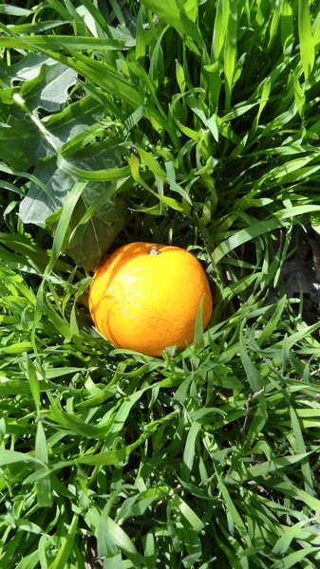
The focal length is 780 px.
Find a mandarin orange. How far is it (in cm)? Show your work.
Position in the image: (149, 297)
Endpoints: (89, 305), (209, 289)
Size in the image = sqrt((209 - 89)^2 + (305 - 289)^2) = 121 px
Real size: about 6.9 cm
Depth = focal length * real size / size in the image = 780 * 6.9 / 121 = 44.5 cm
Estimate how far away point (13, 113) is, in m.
0.456
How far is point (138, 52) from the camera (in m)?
0.449
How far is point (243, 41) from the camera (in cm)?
46.7
